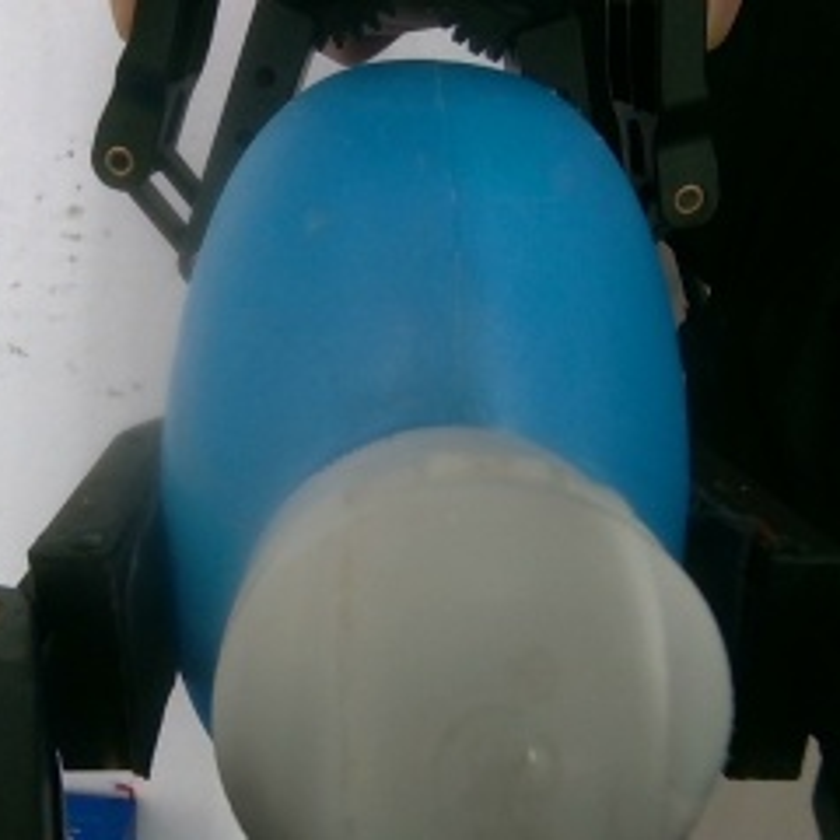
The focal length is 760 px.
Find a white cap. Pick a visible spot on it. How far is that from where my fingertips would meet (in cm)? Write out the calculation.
Where the fingertips would meet: at (390, 471), depth ~ 11.4 cm
White cap: at (470, 691), depth ~ 4.9 cm
Forward = object depth - fingertip depth = 4.9 - 11.4 = -6.5 cm
Right of the fingertips ~ 0.0 cm
Down from the fingertips ~ 1.0 cm
Distance = sqrt(forward**2 + right**2 + down**2) = sqrt((-6.5)**2 + 0.0**2 + 1.0**2) = 6.6 cm
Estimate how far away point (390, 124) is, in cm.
7.0
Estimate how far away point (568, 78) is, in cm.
12.5
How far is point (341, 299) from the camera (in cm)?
6.5
